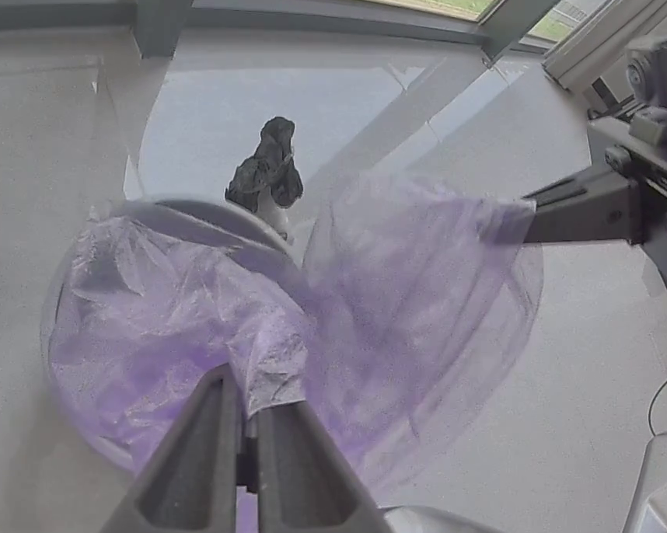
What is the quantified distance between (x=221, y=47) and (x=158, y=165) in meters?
0.334

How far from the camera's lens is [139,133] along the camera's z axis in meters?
0.557

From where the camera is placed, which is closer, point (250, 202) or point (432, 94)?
point (250, 202)

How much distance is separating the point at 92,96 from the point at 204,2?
0.313m

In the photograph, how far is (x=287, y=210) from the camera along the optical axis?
676mm

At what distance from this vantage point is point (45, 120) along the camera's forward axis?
1.536 ft

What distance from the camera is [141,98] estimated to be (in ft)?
1.884

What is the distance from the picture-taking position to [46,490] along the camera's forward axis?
1.194 ft

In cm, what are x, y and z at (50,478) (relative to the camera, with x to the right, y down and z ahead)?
(-29.3, 25.8, 37.2)

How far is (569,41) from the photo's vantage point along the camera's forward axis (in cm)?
184.8

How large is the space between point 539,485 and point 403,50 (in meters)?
1.168

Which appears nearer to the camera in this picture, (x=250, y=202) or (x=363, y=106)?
(x=250, y=202)

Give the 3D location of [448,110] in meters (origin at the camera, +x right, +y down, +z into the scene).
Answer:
(0.347, -0.433, 1.120)

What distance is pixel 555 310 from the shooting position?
3.355ft

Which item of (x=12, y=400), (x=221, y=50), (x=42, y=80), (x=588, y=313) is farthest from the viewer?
(x=588, y=313)

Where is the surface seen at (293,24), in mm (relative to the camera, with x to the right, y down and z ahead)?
(-75, -559, 828)

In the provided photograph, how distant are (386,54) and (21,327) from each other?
108.8cm

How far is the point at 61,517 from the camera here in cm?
36.5

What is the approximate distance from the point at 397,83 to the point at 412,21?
289mm

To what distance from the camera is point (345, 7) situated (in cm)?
92.8

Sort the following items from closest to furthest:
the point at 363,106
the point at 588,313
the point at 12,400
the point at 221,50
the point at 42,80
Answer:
the point at 12,400
the point at 42,80
the point at 221,50
the point at 363,106
the point at 588,313

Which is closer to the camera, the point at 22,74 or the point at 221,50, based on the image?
the point at 22,74

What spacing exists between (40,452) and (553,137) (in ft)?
6.062
